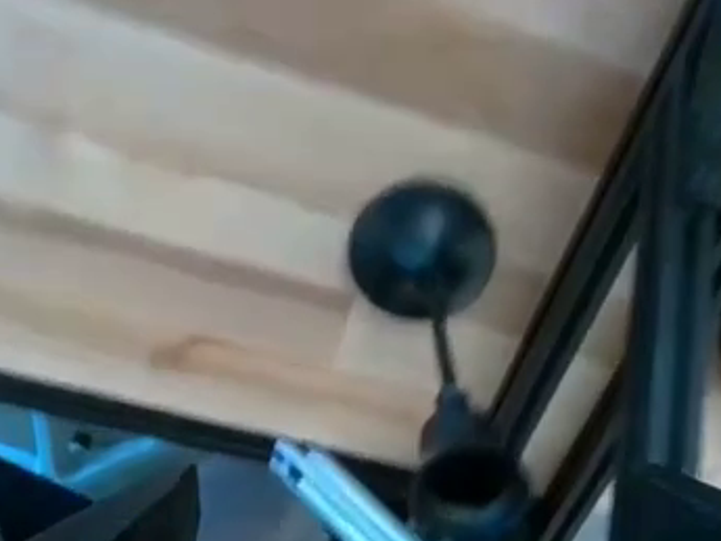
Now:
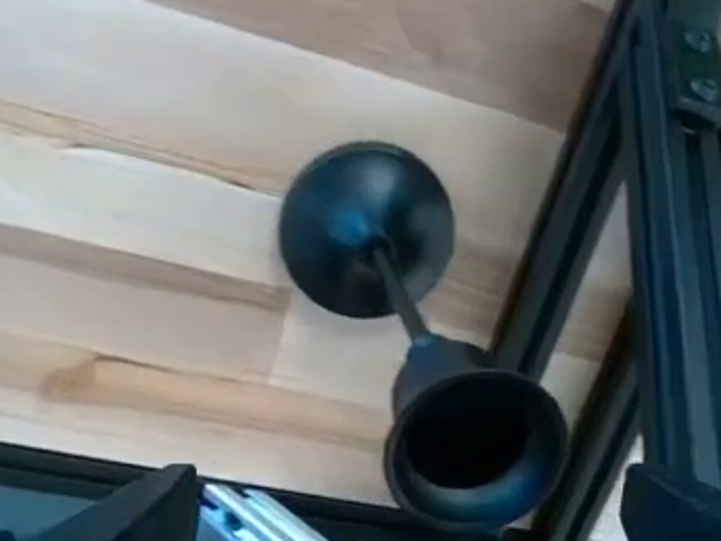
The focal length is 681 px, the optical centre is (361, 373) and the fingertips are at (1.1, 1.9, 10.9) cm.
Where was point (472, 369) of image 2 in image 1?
[473, 439]
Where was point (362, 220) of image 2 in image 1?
[416, 250]
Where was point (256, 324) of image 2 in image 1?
[323, 320]
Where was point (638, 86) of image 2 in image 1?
[658, 160]
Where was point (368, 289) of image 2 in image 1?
[418, 302]
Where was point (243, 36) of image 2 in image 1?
[329, 94]
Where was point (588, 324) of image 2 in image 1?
[607, 335]
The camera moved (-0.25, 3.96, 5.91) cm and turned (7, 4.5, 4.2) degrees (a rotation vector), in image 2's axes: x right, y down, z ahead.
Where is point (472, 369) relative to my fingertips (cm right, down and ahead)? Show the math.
Match in image 1: (473, 439)
Lens distortion: small
Corrected for the turn = (473, 439) rotated by (-7, -4.5, -4.2) degrees = (428, 517)
Parallax in y = 517 - 369 = 148 px
Pixels from centre = 517 - 373 = 144 px
Depth = (focal length * move down - pixels from centre * move ahead) / parallax = (681 * 3.96 - 144 * 5.91) / 148 = (2696.76 - 851.04) / 148 = 1845.72 / 148 = 12.5 cm
Right of the camera = (x - centre x) * depth / focal length = (472 - 361) * 12.5 / 681 = 2.0 cm
Down from the camera = (y - centre y) * depth / focal length = (369 - 373) * 12.5 / 681 = -0.1 cm
Offset = (right, down, depth) - fingertips = (2.0, -0.1, 12.5) - (1.1, 1.9, 10.9) = (0.9, -2.0, 1.6) cm
Would the fingertips close on that exact spot? no
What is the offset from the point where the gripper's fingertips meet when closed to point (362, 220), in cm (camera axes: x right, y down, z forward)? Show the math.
Match in image 1: (416, 250)
Lens distortion: small
Corrected for the turn = (416, 250) rotated by (-7, -4.5, -4.2) degrees = (356, 333)
Parallax in y = 333 - 220 = 113 px
Pixels from centre = 333 - 373 = -40 px
Depth = (focal length * move down - pixels from centre * move ahead) / parallax = (681 * 3.96 - (-40) * 5.91) / 113 = (2696.76 - (-236.4)) / 113 = 2933.16 / 113 = 26.0 cm
Right of the camera = (x - centre x) * depth / focal length = (362 - 361) * 26.0 / 681 = 0.0 cm
Down from the camera = (y - centre y) * depth / focal length = (220 - 373) * 26.0 / 681 = -5.8 cm
Offset = (right, down, depth) - fingertips = (0.0, -5.8, 26.0) - (1.1, 1.9, 10.9) = (-1.1, -7.7, 15.1) cm
Would the fingertips close on that exact spot? no
